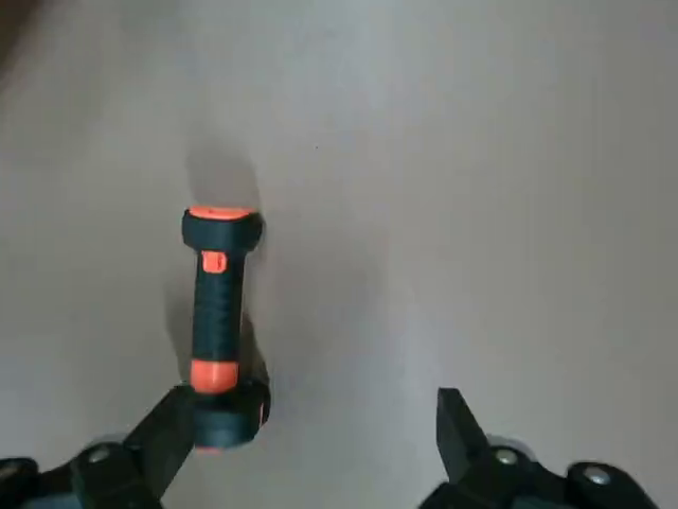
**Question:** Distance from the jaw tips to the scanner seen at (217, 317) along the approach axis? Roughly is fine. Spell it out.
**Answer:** twelve centimetres

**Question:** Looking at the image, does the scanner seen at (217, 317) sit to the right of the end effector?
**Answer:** no

